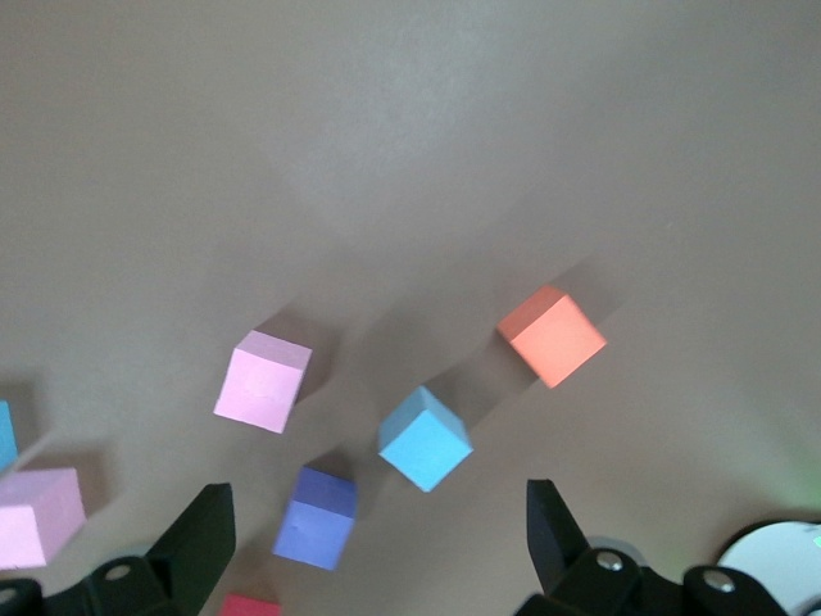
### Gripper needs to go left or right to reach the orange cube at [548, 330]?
Right.

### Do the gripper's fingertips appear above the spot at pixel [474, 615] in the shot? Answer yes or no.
Yes.

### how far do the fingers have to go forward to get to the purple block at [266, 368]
0.257 meters.

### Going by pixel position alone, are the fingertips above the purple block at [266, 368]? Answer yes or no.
No.

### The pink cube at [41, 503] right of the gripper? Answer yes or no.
No.

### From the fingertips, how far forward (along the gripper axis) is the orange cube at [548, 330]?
0.266 meters.

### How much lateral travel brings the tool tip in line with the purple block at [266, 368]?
0.111 meters to the left.

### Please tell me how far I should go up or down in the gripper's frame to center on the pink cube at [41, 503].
0.146 meters down.

